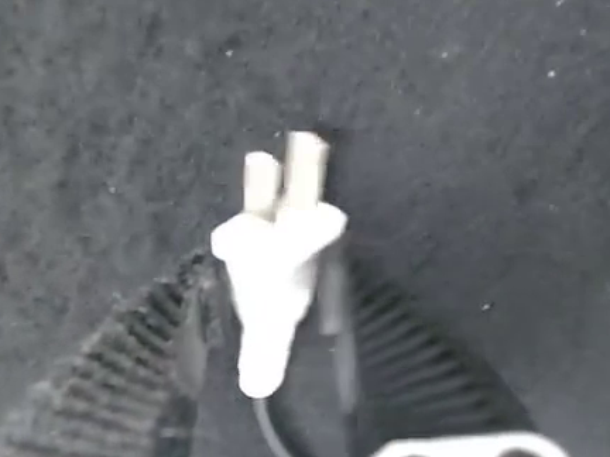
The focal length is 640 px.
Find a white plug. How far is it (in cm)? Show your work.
Location: (268, 244)
Opposite edges: (212, 237), (315, 279)
Apparent size = sqrt((315 - 212)**2 + (279 - 237)**2) = 111 px
Physical size ~ 2.1 cm
Depth = focal length * physical size / apparent size = 640 * 2.1 / 111 = 12.1 cm
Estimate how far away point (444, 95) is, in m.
0.116
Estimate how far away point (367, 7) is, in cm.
11.1
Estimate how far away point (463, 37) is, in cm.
11.3
